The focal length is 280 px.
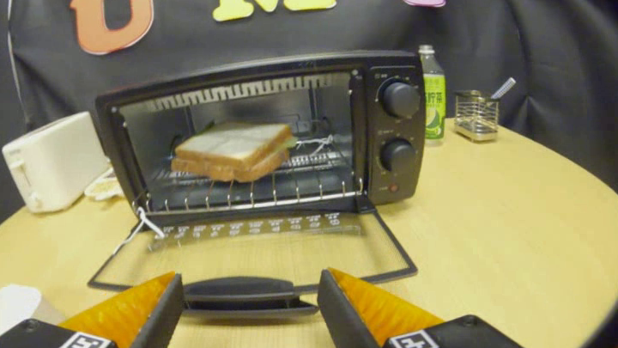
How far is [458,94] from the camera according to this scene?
0.54 metres

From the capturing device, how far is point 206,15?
60.2 cm

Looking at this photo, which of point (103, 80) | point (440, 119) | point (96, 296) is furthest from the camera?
point (103, 80)

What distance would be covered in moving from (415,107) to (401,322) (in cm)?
20.7

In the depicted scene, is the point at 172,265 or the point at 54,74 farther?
the point at 54,74

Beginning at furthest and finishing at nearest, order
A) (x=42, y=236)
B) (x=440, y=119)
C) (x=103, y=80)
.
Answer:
(x=103, y=80), (x=440, y=119), (x=42, y=236)

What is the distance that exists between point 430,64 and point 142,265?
1.855 feet

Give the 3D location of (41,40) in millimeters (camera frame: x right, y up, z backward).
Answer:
(-828, 512, -454)

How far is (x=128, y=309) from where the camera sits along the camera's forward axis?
8.5 cm

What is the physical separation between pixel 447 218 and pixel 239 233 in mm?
234

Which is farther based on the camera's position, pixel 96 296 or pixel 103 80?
pixel 103 80

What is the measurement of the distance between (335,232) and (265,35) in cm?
63.8

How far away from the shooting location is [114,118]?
0.21 meters

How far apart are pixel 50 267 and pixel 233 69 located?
351 mm

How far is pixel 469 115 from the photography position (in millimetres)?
558

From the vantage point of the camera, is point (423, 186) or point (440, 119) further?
point (440, 119)

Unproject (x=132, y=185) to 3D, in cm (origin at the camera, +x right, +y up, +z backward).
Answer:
(-18.3, -1.5, -24.7)

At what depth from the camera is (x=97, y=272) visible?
0.702ft

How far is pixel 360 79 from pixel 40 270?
448 mm

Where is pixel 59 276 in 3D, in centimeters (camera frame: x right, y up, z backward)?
(-28.0, -14.5, -20.0)

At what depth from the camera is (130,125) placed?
230 mm

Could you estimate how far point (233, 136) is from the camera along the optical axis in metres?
0.29

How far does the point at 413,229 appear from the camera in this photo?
0.27 m
